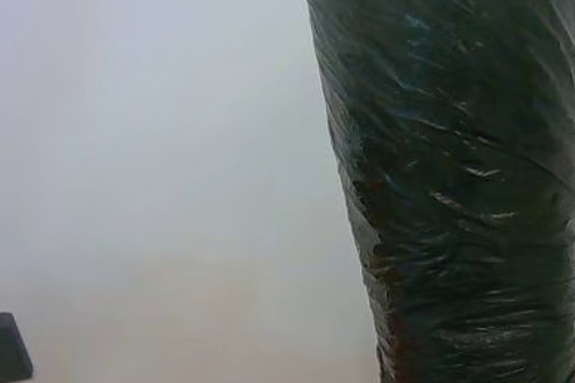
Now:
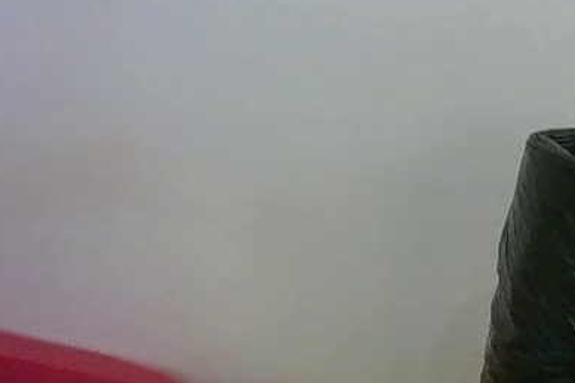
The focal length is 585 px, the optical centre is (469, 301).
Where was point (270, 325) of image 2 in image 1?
out of view
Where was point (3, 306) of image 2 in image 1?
out of view
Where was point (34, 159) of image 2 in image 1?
[295, 367]
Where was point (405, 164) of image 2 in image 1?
out of view
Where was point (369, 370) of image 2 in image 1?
out of view
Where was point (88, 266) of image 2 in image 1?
out of view
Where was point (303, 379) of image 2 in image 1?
out of view
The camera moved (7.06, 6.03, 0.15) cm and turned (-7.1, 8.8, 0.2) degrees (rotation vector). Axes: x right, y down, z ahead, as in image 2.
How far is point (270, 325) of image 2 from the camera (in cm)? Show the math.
Match in image 1: out of view, so can't triangulate
Estimated depth ≈ 27.5 cm
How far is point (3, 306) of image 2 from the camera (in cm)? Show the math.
Match in image 1: out of view, so can't triangulate
Estimated depth ≈ 30.2 cm
